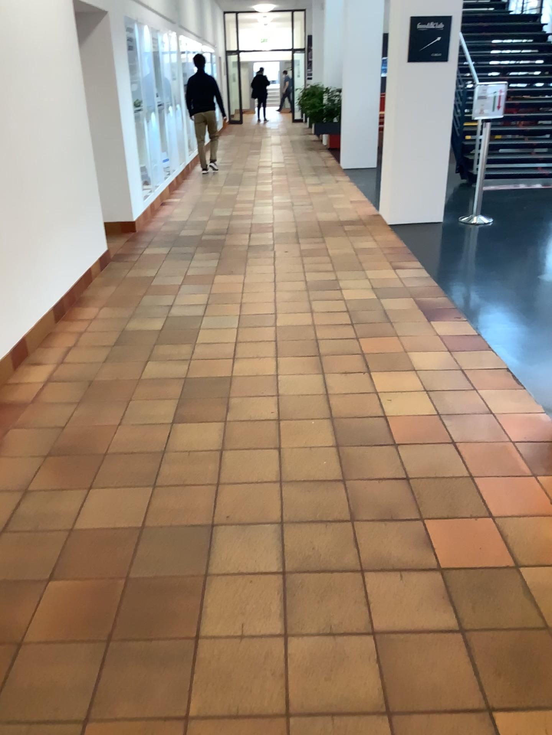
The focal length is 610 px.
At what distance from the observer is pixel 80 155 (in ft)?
16.0

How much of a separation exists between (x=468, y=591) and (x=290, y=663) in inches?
23.9

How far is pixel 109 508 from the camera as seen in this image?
231 centimetres

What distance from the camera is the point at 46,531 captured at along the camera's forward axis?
220 cm

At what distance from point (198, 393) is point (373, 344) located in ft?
3.78

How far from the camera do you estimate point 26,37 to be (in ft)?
12.1

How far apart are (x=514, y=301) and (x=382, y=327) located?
1.04 m

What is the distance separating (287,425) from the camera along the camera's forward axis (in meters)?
2.84

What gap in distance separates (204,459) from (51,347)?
1606 mm

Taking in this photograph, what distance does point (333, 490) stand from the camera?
2.37 meters

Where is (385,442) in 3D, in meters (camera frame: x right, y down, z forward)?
(0.48, 0.36, 2.68)

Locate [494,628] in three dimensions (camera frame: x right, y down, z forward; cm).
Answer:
(63, 77, 175)

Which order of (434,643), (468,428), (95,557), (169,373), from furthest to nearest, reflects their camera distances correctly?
(169,373), (468,428), (95,557), (434,643)

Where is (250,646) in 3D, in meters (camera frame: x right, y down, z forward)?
(-0.07, 0.80, 1.71)

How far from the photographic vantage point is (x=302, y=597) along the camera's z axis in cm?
187

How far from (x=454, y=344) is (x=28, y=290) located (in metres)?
2.58

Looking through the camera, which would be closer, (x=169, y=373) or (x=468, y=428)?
(x=468, y=428)

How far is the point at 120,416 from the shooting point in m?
2.94

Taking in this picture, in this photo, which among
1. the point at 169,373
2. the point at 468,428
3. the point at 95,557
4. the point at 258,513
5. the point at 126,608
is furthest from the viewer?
the point at 169,373

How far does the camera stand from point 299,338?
3777 millimetres

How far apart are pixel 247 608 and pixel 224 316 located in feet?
8.46

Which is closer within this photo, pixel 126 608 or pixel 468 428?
pixel 126 608
